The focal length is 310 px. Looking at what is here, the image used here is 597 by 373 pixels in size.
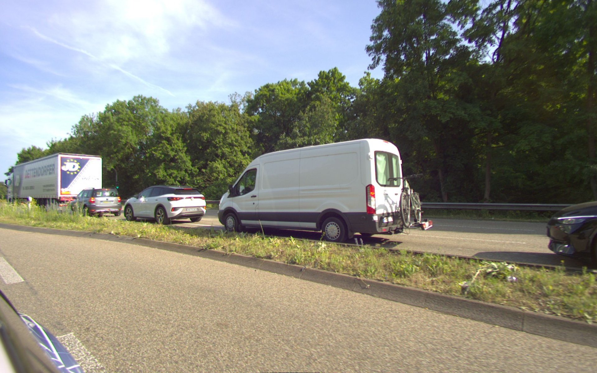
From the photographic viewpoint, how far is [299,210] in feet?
25.8

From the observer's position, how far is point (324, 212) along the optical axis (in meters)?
7.46

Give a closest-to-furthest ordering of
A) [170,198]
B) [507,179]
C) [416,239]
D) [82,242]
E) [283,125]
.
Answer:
[416,239], [82,242], [170,198], [507,179], [283,125]

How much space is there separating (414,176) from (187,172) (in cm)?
3710

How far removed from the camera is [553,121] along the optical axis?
16798 millimetres

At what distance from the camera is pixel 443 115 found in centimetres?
1670

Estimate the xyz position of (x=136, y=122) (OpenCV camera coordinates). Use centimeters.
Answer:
(-2215, -853, 4365)

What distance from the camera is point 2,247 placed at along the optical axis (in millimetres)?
8754

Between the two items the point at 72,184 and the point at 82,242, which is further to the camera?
the point at 72,184

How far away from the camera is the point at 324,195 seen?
742 cm

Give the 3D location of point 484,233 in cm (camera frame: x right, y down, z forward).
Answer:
(574, 140, 933)

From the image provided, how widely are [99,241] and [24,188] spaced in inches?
934

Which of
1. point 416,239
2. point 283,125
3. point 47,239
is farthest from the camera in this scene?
point 283,125

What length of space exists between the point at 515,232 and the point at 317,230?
637cm

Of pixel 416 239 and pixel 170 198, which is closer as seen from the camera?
pixel 416 239

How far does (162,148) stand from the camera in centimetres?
4168

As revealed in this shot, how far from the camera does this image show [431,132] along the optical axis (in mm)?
17729

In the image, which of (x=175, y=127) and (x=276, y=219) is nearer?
(x=276, y=219)

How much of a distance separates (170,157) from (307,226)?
35.2m

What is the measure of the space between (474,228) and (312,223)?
21.3 feet

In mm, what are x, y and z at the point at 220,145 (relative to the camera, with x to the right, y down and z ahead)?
(-9566, -5131, 40376)

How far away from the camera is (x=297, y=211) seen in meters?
7.95

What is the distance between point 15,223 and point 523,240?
19458 millimetres
